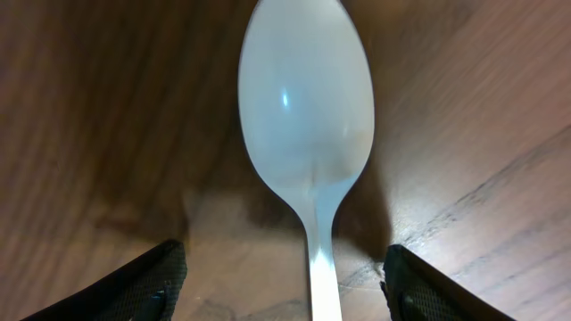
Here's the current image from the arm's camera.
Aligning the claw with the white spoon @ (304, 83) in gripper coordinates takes 0.01 m right and 0.06 m up.
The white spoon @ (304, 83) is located 0.06 m from the end effector's fingertips.
